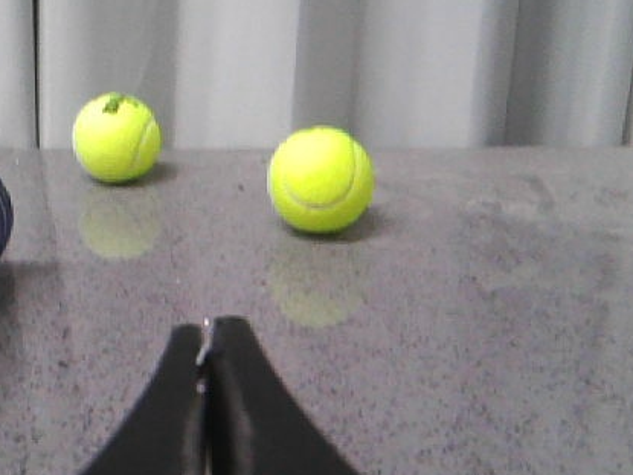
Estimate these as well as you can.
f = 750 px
Operator: Hey, how wide's the yellow-green tennis ball located at [321, 170]? Tell me briefly.
Robot: Somewhere near 0.066 m.
Operator: Please report the distance between the lens and the yellow-green tennis ball located at [321, 170]. Tell me briefly.
Robot: Approximately 0.451 m.
